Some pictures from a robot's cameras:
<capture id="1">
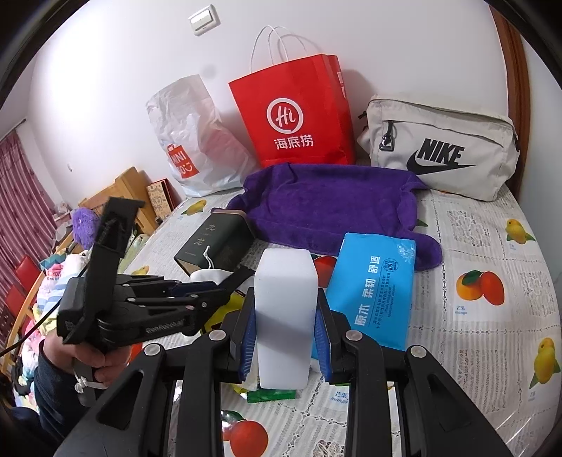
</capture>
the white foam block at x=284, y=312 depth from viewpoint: 9.8 centimeters
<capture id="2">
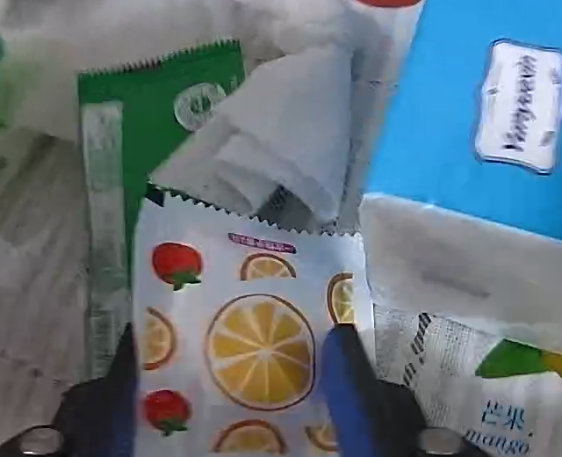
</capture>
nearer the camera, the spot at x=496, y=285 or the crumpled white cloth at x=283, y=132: the spot at x=496, y=285
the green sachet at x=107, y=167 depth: 15.3 centimeters
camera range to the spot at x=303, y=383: 11.9 centimeters
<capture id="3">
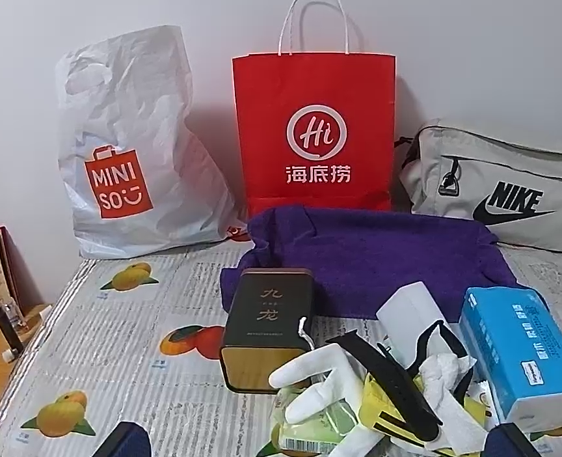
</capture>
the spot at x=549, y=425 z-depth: 27.0 centimeters
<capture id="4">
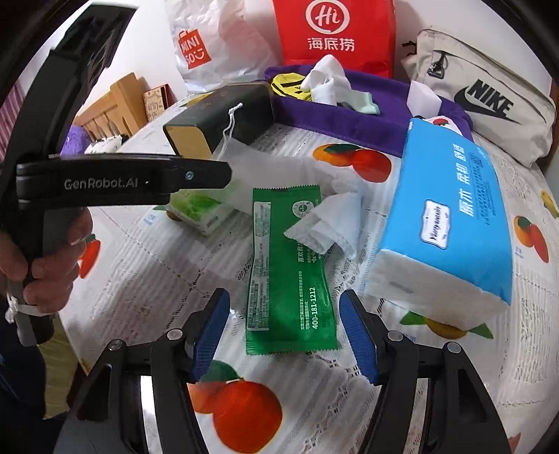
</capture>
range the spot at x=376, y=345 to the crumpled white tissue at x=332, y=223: 9.1 centimeters
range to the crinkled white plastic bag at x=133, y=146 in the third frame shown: 48.8 centimeters
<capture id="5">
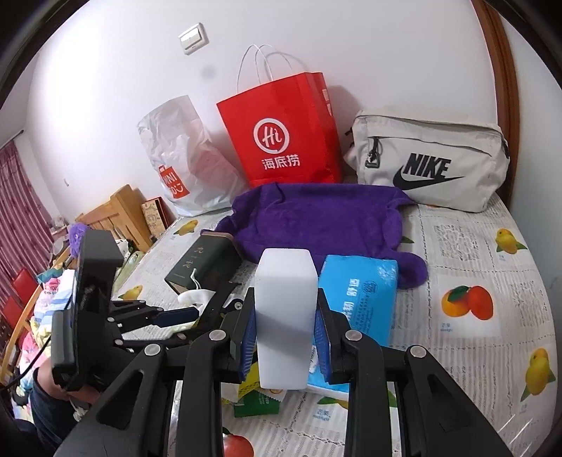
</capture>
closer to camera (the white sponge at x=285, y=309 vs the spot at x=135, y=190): the white sponge at x=285, y=309
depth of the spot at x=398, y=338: 20.5 centimeters
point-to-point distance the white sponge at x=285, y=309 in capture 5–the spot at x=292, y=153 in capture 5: 41.0 centimeters
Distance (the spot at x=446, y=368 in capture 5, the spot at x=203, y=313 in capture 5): 27.9 centimeters
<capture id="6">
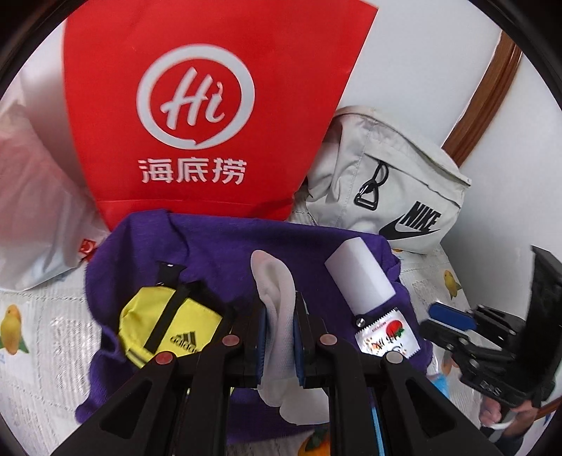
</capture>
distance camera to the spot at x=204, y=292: 19.5 centimeters
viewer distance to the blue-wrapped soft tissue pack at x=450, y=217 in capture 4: 8.6 centimeters
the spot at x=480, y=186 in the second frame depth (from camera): 8.4 centimeters
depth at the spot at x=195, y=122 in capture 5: 44.1 centimeters
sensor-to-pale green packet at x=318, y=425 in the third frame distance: 28.7 centimeters
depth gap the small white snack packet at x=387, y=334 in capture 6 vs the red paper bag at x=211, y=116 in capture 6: 7.6 centimeters
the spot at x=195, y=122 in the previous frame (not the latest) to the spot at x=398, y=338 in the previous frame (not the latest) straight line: 57.9 centimeters
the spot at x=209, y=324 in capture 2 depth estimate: 11.8 centimeters
